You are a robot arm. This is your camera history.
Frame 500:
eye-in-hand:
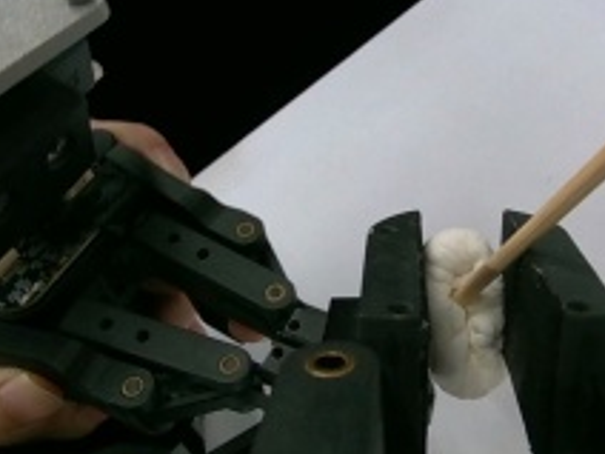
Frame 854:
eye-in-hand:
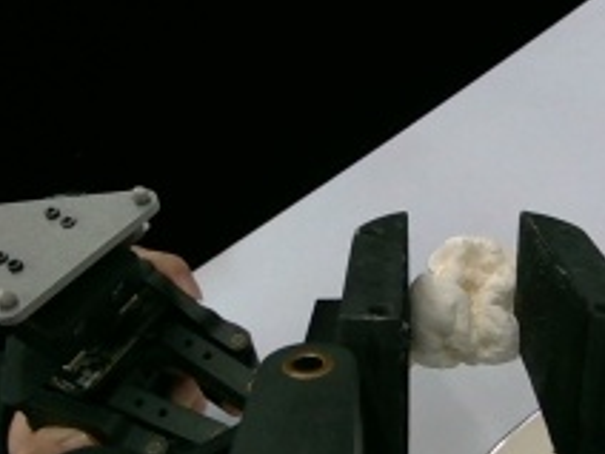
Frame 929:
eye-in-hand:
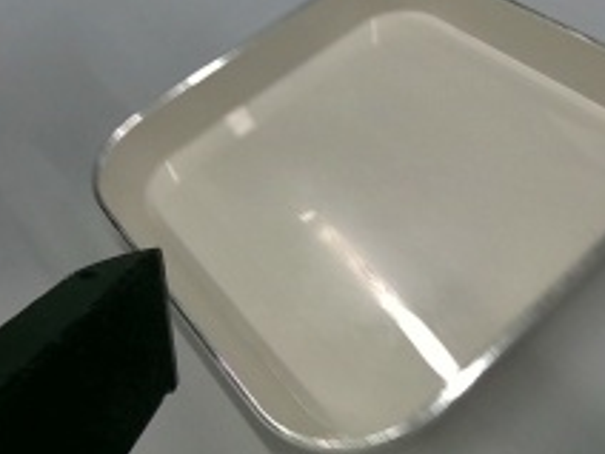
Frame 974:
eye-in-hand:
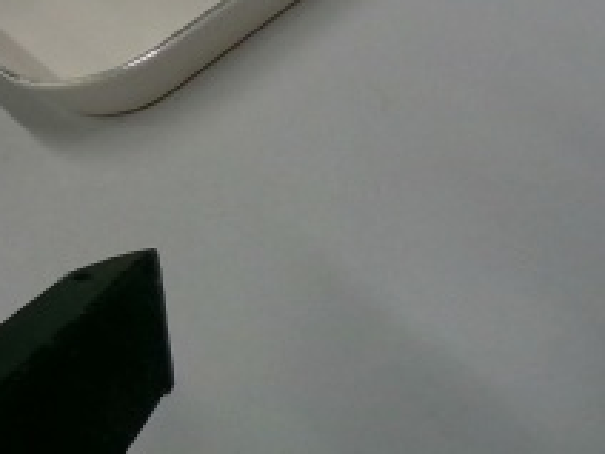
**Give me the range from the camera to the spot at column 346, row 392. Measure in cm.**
12.2 cm

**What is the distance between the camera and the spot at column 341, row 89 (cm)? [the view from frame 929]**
23.3 cm

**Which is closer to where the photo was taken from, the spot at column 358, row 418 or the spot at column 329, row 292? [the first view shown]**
the spot at column 358, row 418

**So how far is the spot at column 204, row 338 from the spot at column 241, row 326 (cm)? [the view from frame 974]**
0.8 cm

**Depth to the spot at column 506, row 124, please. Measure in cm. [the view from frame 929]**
19.9 cm

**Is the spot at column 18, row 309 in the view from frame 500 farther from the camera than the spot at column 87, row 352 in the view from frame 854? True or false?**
false

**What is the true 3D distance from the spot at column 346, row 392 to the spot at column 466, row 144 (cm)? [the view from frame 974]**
6.8 cm

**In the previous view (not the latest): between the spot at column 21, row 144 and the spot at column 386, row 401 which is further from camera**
the spot at column 21, row 144

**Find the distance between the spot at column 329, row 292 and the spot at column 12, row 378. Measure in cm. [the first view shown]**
14.5 cm

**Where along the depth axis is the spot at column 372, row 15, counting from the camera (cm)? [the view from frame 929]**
25.0 cm

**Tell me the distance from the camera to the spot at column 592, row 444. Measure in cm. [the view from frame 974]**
10.5 cm

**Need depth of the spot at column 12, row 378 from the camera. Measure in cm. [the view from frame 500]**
17.3 cm

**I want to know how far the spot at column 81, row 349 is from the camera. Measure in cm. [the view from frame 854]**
24.1 cm

